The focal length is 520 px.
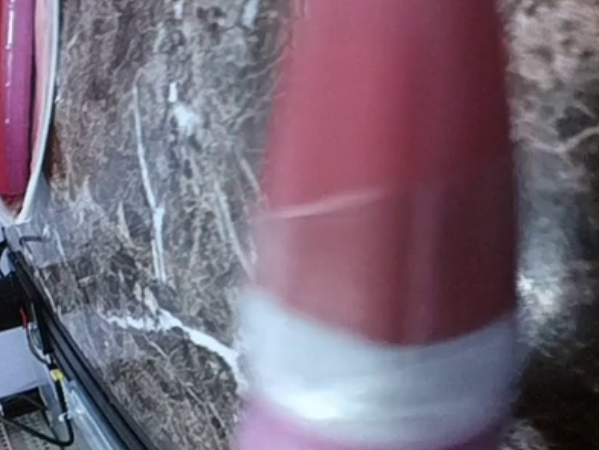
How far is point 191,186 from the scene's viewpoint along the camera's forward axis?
148mm

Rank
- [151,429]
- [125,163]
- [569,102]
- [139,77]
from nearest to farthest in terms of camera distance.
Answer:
[569,102]
[139,77]
[125,163]
[151,429]

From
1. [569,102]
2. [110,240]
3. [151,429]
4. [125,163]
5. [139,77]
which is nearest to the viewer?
[569,102]

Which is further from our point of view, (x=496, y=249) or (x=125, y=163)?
(x=125, y=163)

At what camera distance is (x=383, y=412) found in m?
0.067

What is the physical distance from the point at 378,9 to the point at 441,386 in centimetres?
5.2

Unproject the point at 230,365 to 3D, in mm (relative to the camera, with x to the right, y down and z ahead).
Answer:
(-21, 42, 152)

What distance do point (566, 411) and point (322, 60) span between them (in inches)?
2.49

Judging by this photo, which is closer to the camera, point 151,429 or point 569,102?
point 569,102

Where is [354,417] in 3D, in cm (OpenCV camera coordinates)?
(0.7, 2.6, 6.7)

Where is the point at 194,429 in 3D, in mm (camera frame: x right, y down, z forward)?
(-42, 81, 195)

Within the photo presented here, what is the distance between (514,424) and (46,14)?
27.4 centimetres

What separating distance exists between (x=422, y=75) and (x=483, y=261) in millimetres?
27

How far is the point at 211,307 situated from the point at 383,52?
10.7 centimetres

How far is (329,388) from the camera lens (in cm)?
6.9

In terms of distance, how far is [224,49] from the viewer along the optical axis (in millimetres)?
120

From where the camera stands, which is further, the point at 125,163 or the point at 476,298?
the point at 125,163

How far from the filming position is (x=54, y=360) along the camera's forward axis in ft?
1.721

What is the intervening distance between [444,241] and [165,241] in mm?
123

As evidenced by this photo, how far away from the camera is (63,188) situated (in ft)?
0.947

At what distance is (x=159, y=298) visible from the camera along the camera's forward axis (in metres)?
0.189

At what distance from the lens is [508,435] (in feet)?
0.250

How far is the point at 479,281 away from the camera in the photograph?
0.225 ft
